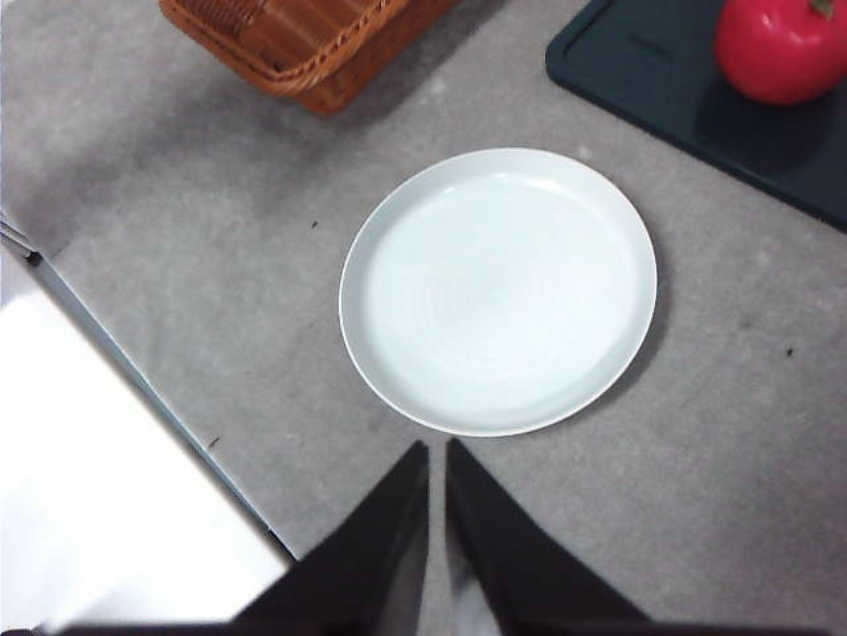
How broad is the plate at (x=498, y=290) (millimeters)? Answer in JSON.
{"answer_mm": 184}
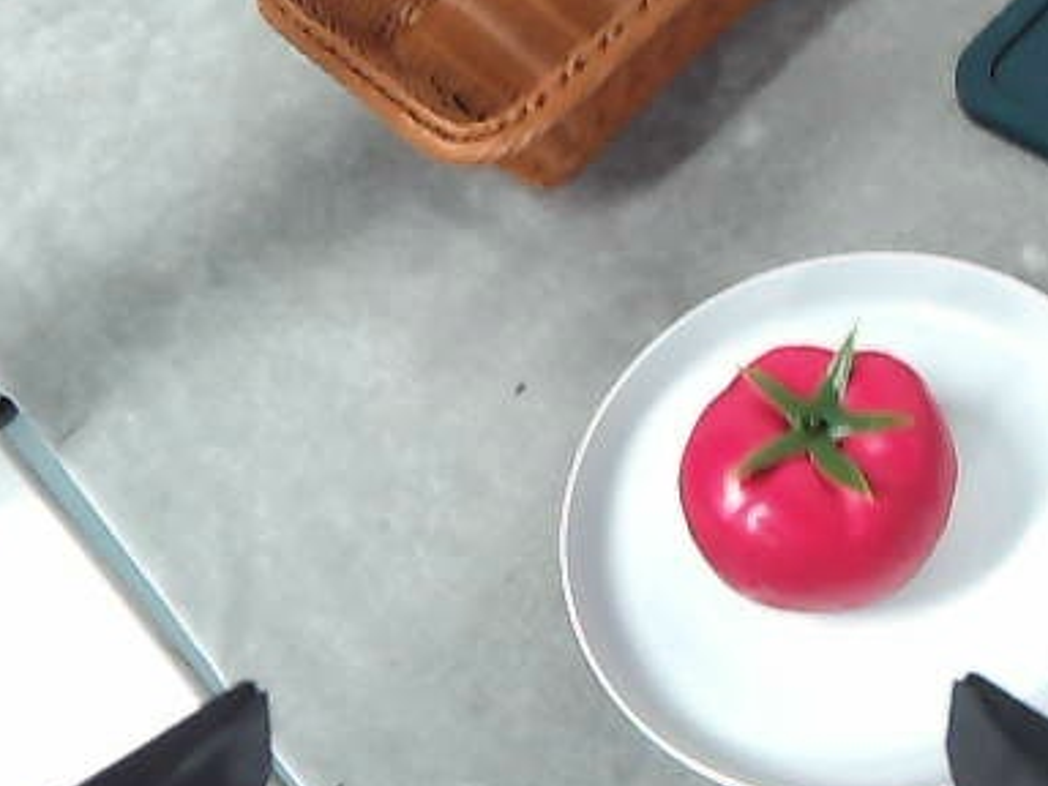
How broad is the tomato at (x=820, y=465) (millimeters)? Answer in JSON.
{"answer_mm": 77}
